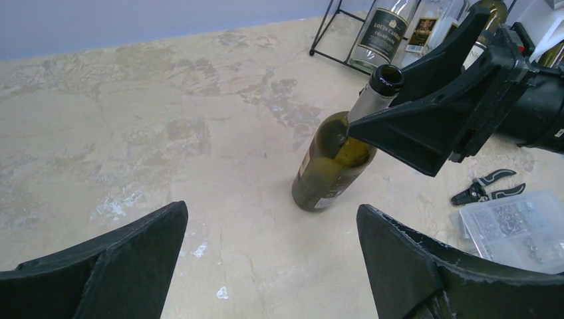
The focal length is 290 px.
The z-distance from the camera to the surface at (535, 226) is 0.497 m.
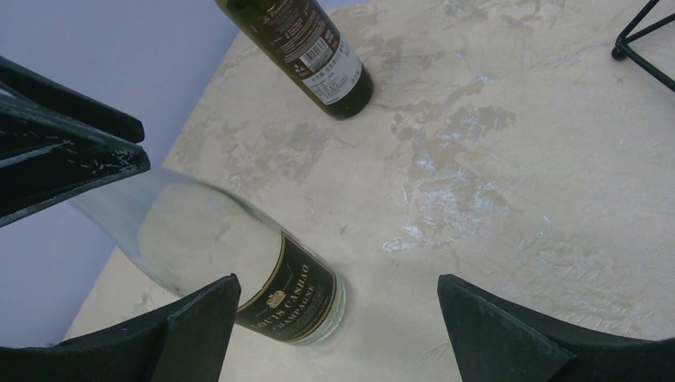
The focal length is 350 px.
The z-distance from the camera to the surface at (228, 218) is 0.221 m.
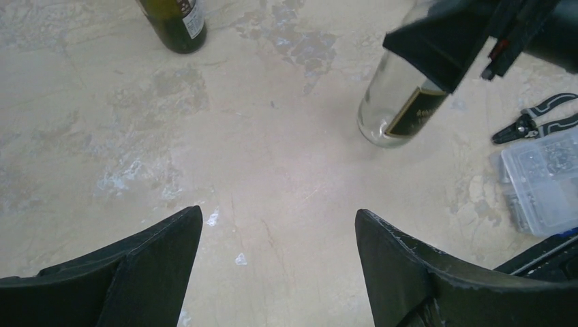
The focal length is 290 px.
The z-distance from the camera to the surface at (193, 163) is 0.431 m.
